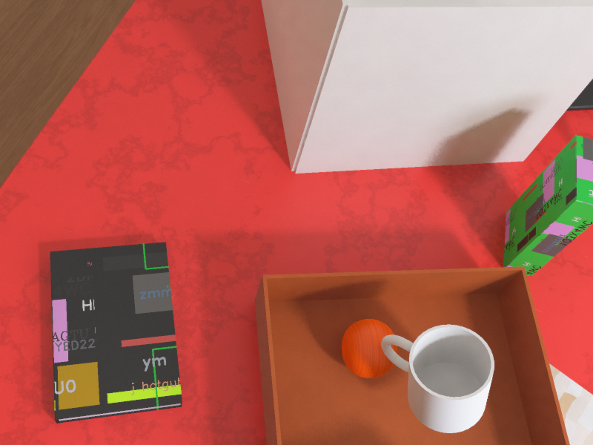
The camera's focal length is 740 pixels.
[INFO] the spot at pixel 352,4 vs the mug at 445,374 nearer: The spot at pixel 352,4.
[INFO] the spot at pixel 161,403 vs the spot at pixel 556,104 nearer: The spot at pixel 161,403.
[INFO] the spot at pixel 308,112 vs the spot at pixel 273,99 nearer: The spot at pixel 308,112.
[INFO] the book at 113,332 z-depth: 785 millimetres.
